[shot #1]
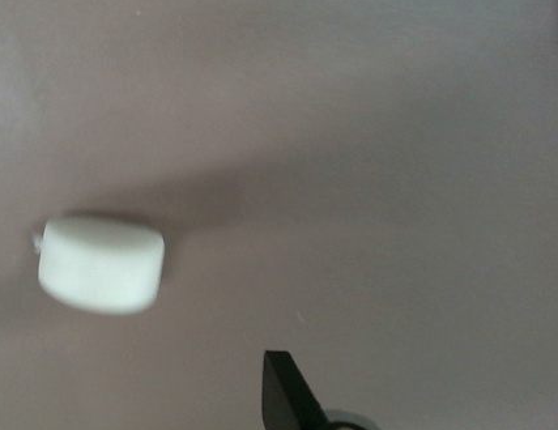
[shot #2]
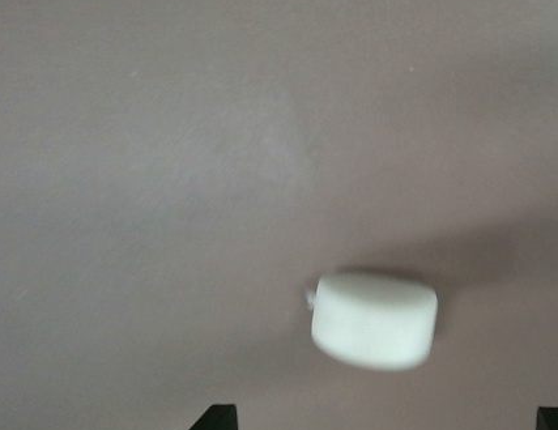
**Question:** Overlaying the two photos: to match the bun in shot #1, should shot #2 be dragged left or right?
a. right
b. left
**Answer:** b.

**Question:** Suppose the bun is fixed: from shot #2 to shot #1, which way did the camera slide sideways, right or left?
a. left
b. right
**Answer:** b.

